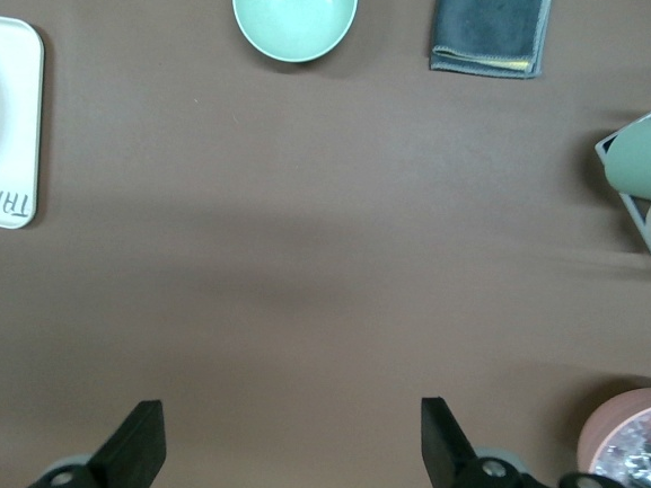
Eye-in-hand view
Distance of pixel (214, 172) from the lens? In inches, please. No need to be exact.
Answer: ~22 inches
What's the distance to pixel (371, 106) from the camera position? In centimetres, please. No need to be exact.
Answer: ~52 centimetres
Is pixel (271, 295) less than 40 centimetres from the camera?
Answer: No
